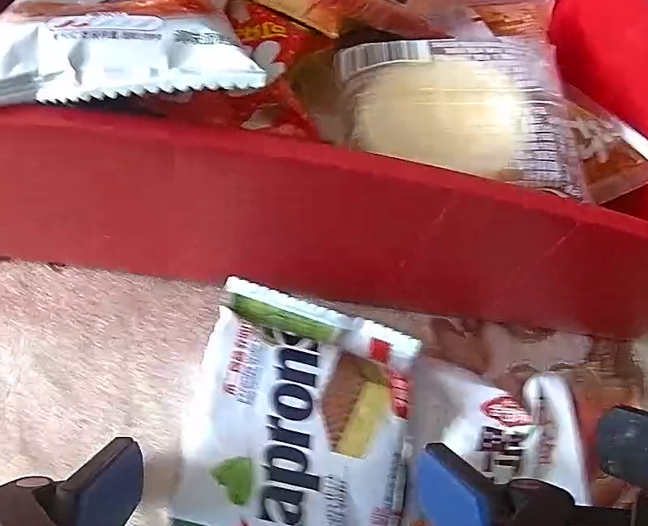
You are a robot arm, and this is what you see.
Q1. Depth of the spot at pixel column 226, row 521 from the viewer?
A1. 128 millimetres.

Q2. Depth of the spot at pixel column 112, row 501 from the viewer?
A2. 109 millimetres.

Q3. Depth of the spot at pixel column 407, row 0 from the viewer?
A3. 206 millimetres.

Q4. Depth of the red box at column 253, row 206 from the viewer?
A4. 143 millimetres.

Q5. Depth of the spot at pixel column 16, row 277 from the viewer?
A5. 167 millimetres.

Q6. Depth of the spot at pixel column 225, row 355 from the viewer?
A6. 153 millimetres.

